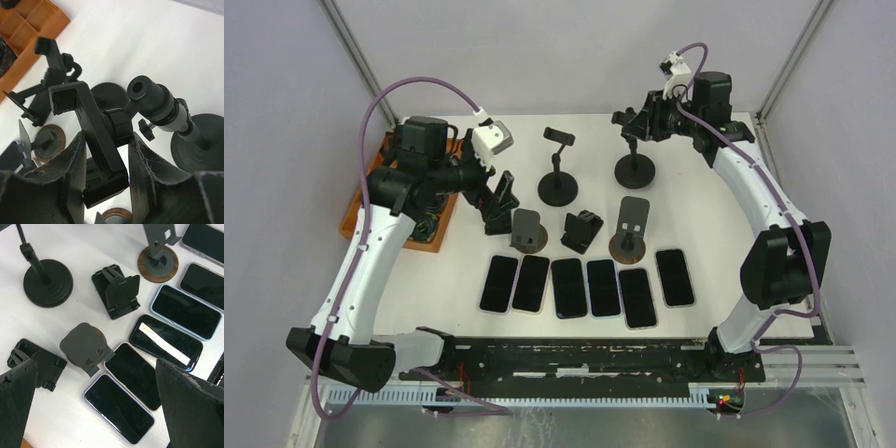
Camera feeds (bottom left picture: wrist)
The gap from the gripper tips to the grey plate stand seen at [86, 347] is around 0.223 meters.
